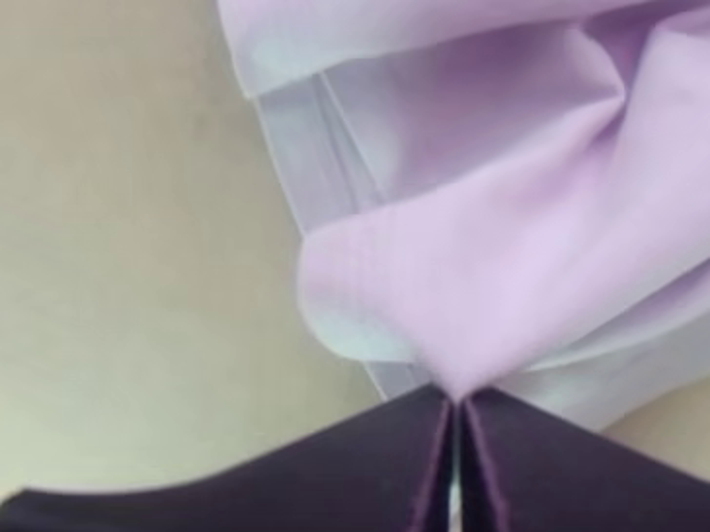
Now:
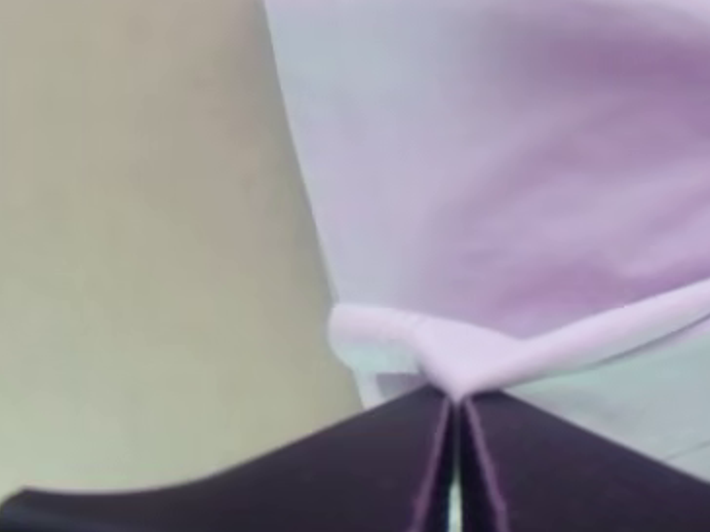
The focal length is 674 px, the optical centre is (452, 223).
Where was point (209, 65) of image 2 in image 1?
out of view
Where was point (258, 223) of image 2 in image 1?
out of view
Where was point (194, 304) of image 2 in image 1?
out of view
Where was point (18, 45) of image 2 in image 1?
out of view
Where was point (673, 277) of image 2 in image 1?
out of view
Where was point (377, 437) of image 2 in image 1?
on the gripper
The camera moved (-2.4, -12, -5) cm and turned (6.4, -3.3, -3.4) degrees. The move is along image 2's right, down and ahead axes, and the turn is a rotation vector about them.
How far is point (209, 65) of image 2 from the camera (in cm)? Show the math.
In image 1: out of view, so can't triangulate
Depth by eye ≈ 18.4 cm
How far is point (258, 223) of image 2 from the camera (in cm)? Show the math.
In image 1: out of view, so can't triangulate
Depth by eye ≈ 19.8 cm
